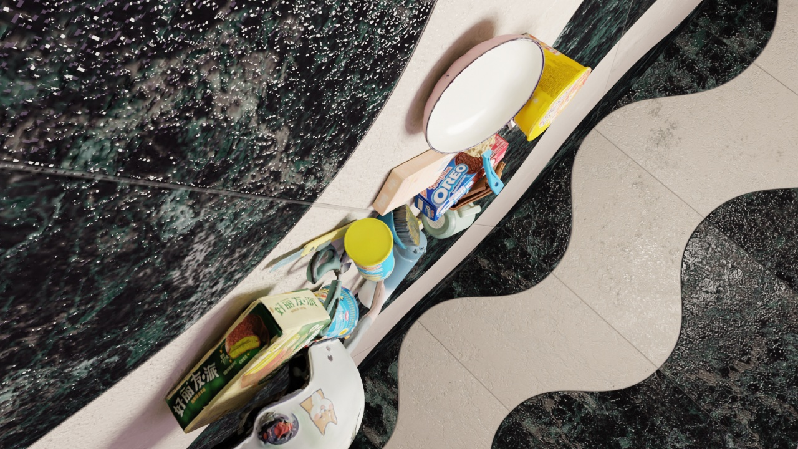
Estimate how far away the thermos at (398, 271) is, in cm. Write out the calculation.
Edge pixels: (422, 231), (363, 305)
Real size across the view: about 20.3 cm
Apparent size = sqrt((422 - 363)^2 + (305 - 231)^2) = 95 px
Focal length: about 570 px
Depth = focal length * real size / apparent size = 570 * 20.3 / 95 = 121.8 cm
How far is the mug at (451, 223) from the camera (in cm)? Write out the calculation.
Edge pixels: (422, 225), (480, 209)
Real size across the view: about 12.8 cm
Apparent size = sqrt((480 - 422)^2 + (225 - 209)^2) = 60 px
Depth = focal length * real size / apparent size = 570 * 12.8 / 60 = 121.6 cm
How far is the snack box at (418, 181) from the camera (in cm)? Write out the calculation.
Edge pixels: (374, 208), (456, 153)
Real size across the view: about 16.0 cm
Apparent size = sqrt((456 - 374)^2 + (208 - 153)^2) = 99 px
Depth = focal length * real size / apparent size = 570 * 16.0 / 99 = 92.1 cm
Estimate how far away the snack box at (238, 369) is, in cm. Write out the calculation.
Edge pixels: (178, 423), (313, 292)
Real size across the view: about 26.4 cm
Apparent size = sqrt((313 - 178)^2 + (423 - 292)^2) = 188 px
Depth = focal length * real size / apparent size = 570 * 26.4 / 188 = 80.0 cm
